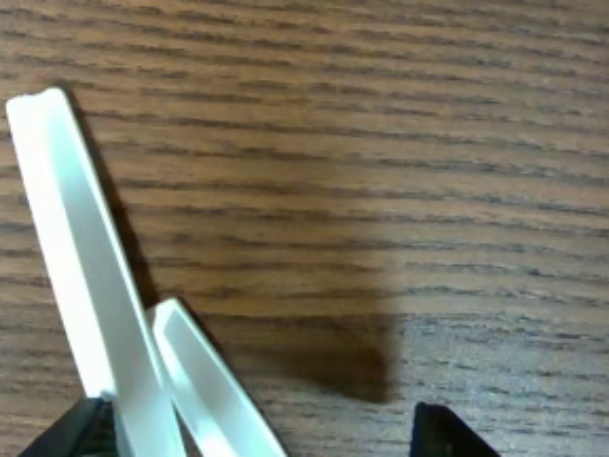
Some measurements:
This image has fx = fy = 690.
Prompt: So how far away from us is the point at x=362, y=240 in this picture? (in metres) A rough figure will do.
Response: 0.10 m

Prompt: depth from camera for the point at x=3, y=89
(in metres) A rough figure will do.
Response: 0.09 m

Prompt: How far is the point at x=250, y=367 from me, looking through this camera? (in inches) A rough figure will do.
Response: 4 in

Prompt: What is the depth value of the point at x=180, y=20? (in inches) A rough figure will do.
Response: 3 in

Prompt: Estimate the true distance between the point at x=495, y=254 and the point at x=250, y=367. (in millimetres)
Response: 40 mm

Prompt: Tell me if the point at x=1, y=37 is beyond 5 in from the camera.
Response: no

